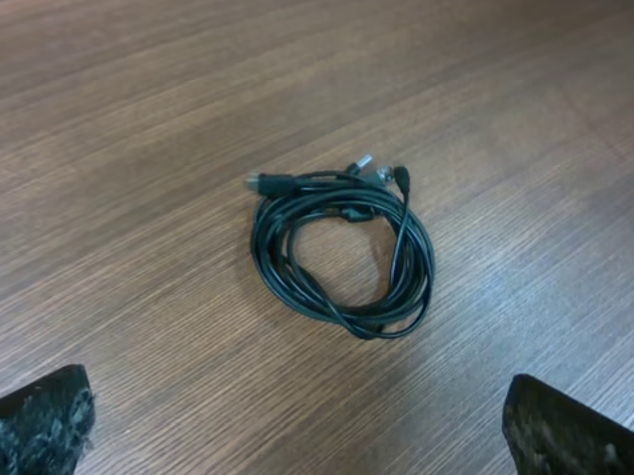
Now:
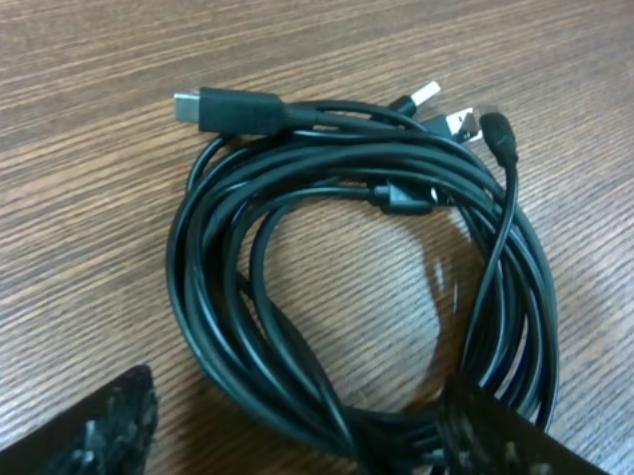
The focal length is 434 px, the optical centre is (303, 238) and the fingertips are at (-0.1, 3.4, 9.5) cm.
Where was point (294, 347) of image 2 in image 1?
[310, 281]
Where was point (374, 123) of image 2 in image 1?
[338, 180]
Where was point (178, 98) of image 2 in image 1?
[247, 181]
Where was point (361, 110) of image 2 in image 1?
[331, 174]
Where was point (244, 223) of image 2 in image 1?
[282, 233]
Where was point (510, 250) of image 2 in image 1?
[408, 231]
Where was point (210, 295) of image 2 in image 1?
[272, 264]
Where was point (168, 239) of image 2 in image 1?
[250, 243]
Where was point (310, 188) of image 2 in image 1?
[310, 214]
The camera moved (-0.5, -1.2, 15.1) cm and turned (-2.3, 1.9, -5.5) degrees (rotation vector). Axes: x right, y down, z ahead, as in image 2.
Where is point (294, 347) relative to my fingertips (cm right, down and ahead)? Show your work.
Match in image 1: (310, 281)
Lens distortion: small
Corrected for the turn = (310, 281) rotated by (2.3, -1.9, 5.5) degrees = (292, 263)
Parallax in y = 263 − 347 = -84 px
Pixels from centre = 263 − 238 = 25 px
Depth = (focal length × move down − pixels from centre × move ahead) / parallax = (434 × (-1.2) − 25 × 15.1) / (-84) = (-520.8 − 377.5) / (-84) = -898.3 / (-84) = 10.7 cm
Right of the camera = (x − centre x) × depth / focal length = (294 − 303) × 10.7 / 434 = -0.2 cm
Down from the camera = (y − centre y) × depth / focal length = (347 − 238) × 10.7 / 434 = 2.7 cm
Offset = (right, down, depth) − fingertips = (-0.2, 2.7, 10.7) − (-0.1, 3.4, 9.5) = (-0.1, -0.7, 1.2) cm
Is that point where the fingertips would close? maybe
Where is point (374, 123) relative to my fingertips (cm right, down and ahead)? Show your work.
Match in image 1: (338, 180)
Lens distortion: small
Corrected for the turn = (338, 180) rotated by (2.3, -1.9, 5.5) degrees = (330, 165)
Parallax in x = 330 − 374 = -44 px
Pixels from centre = 330 − 303 = 27 px
Depth = (focal length × move right − pixels from centre × move ahead) / parallax = (434 × (-0.5) − 27 × 15.1) / (-44) = (-217 − 407.7) / (-44) = -624.7 / (-44) = 14.2 cm
Right of the camera = (x − centre x) × depth / focal length = (374 − 303) × 14.2 / 434 = 2.3 cm
Down from the camera = (y − centre y) × depth / focal length = (123 − 238) × 14.2 / 434 = -3.8 cm
Offset = (right, down, depth) − fingertips = (2.3, -3.8, 14.2) − (-0.1, 3.4, 9.5) = (2.4, -7.2, 4.7) cm
Is that point where the fingertips would close? no
